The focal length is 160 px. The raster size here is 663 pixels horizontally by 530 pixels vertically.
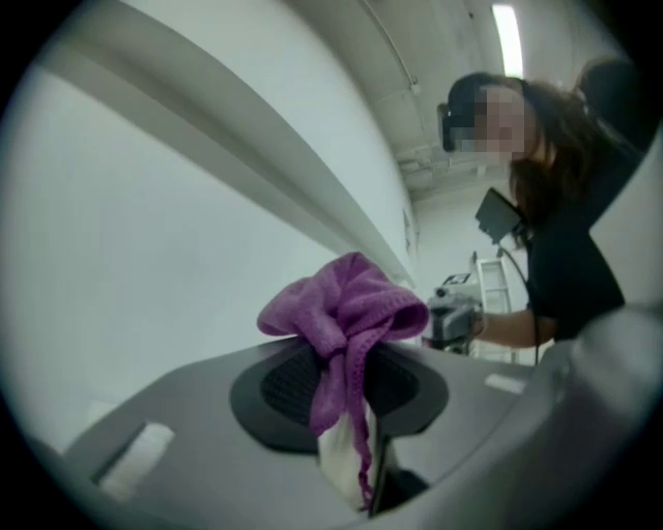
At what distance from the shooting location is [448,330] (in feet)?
0.513

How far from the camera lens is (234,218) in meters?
0.313

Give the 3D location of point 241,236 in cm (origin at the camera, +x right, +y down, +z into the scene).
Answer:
(-20.2, -5.9, 32.6)

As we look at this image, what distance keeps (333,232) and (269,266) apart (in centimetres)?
30.9

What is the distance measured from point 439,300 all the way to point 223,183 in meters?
0.497

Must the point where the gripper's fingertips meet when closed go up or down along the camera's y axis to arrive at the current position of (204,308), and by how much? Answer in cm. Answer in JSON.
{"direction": "down", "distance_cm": 3.8}

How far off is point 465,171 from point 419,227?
949mm

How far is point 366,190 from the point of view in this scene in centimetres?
56.2

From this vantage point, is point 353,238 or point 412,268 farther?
point 412,268

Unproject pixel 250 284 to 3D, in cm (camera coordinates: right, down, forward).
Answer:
(-18.6, 5.0, 33.5)

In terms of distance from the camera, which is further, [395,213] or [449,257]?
[449,257]

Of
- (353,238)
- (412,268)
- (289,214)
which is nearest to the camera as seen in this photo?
(289,214)

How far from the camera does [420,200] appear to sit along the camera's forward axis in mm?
1961

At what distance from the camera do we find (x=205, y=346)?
240 millimetres

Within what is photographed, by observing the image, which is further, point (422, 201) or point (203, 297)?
point (422, 201)

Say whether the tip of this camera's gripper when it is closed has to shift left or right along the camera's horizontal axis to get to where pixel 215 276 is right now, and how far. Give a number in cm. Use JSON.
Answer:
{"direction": "left", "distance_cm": 24.1}

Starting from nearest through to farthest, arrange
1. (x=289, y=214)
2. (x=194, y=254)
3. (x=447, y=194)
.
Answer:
(x=194, y=254)
(x=289, y=214)
(x=447, y=194)

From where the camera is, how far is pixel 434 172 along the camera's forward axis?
4.970 feet

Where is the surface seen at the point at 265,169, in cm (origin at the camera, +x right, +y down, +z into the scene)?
(-17.7, -25.5, 37.0)

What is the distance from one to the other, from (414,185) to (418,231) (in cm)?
61.9

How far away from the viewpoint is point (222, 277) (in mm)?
286

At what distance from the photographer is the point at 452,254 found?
1513 millimetres

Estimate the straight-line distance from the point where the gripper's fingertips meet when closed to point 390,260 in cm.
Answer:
90.7

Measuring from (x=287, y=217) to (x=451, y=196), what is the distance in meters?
2.277

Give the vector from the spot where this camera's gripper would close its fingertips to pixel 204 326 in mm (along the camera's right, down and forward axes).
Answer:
(-257, 74, 136)

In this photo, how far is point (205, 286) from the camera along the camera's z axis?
258mm

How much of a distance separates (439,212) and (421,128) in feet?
3.468
